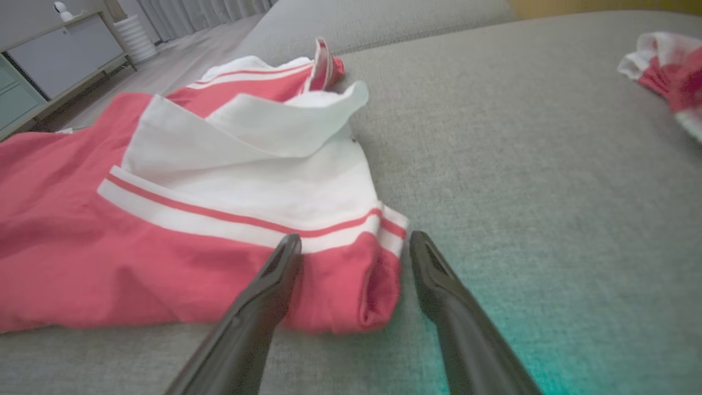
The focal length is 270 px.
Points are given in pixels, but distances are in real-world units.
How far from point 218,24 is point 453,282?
3984 millimetres

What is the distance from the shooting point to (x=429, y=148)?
139mm

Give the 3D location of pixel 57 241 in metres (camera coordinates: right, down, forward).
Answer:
(-0.152, 0.011, 0.132)

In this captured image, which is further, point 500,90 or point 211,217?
point 500,90

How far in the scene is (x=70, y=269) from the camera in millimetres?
117

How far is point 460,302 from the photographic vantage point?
74mm

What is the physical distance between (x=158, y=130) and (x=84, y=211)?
63mm

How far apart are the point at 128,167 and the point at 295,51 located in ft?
1.351

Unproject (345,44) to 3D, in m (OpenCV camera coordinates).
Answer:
(-0.010, -0.289, 0.440)

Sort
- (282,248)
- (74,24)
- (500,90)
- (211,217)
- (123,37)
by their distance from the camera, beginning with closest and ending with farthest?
(282,248), (211,217), (500,90), (74,24), (123,37)

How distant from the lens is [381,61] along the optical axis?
237 millimetres

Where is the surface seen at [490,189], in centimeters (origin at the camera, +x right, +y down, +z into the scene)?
(6.0, -1.3, 11.6)

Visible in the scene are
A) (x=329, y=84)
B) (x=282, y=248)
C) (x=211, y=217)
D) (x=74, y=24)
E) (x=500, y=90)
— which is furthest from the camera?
(x=74, y=24)

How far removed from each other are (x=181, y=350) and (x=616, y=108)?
0.769 feet

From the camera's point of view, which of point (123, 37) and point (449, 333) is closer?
point (449, 333)

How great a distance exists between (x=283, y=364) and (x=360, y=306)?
0.115ft

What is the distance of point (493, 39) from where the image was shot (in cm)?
23.3

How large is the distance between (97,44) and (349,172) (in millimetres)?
3044

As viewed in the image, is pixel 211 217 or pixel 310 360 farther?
pixel 211 217

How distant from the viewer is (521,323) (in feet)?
0.274

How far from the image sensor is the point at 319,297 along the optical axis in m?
0.090

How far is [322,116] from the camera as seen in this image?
0.418 feet

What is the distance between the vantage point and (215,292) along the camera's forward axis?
9.7 cm
